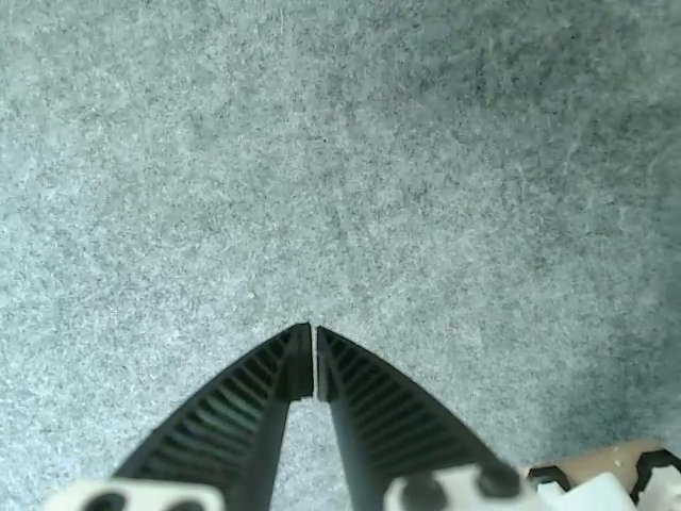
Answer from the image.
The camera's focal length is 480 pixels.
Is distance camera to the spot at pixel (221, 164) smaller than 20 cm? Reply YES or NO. NO
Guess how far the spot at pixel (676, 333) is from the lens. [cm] Roughly 23 cm.
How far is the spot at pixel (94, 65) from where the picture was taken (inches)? About 9 in from the camera.
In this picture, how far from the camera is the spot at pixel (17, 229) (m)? 0.27 m.
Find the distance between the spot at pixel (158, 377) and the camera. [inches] That's 11 in.
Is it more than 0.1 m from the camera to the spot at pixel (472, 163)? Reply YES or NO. YES
